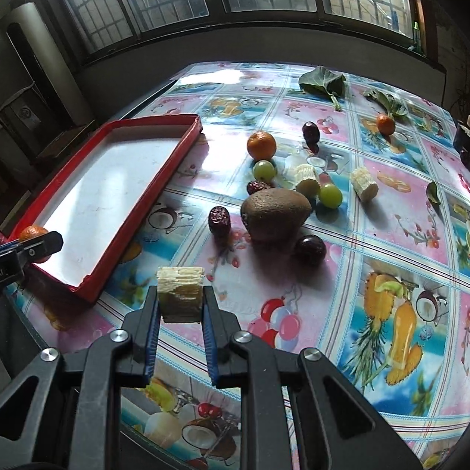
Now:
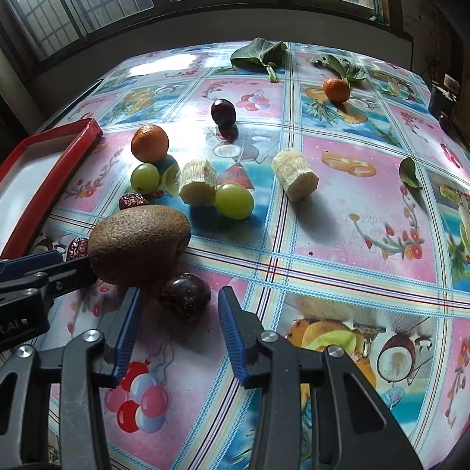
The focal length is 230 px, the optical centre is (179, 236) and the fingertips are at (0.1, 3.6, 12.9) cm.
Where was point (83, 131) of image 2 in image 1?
[193, 124]
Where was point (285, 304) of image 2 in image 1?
[363, 262]
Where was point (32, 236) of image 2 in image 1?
[151, 204]
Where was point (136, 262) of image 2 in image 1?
[286, 223]
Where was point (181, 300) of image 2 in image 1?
[314, 249]
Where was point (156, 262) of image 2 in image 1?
[293, 227]
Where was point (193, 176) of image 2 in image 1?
[308, 174]
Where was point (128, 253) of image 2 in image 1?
[284, 215]
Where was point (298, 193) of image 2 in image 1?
[366, 196]
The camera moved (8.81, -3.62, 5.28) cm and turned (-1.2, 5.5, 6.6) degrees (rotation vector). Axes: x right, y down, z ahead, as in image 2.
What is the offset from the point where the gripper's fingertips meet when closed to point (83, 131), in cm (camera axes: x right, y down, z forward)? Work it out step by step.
In image 1: (193, 124)
Lens distortion: too large to triangulate
Estimated depth ≈ 23.7 cm
Right of the camera ≈ -11.4 cm
Down from the camera ≈ -12.5 cm
From the fingertips = (right, down, depth) - fingertips = (-11.4, -12.5, 23.7) - (0.1, 3.6, 12.9) = (-11.5, -16.1, 10.8) cm
Between the fingers? no
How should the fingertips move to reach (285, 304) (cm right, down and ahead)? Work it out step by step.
In image 1: (363, 262)
Lens distortion: too large to triangulate
Estimated depth ≈ 11.4 cm
Right of the camera ≈ 5.9 cm
Down from the camera ≈ 3.8 cm
From the fingertips = (right, down, depth) - fingertips = (5.9, 3.8, 11.4) - (0.1, 3.6, 12.9) = (5.8, 0.2, -1.5) cm
Between the fingers? no
